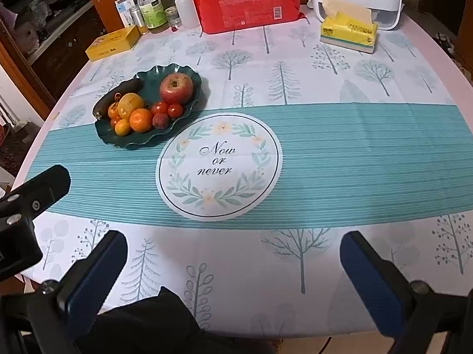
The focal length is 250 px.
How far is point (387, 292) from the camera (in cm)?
7.0
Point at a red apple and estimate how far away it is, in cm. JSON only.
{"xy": [176, 89], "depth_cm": 44.4}
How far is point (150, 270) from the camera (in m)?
0.310
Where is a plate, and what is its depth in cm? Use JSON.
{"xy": [146, 84], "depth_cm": 55.3}
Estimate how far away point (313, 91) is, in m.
0.453
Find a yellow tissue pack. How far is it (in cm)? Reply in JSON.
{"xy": [348, 26], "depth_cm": 48.6}
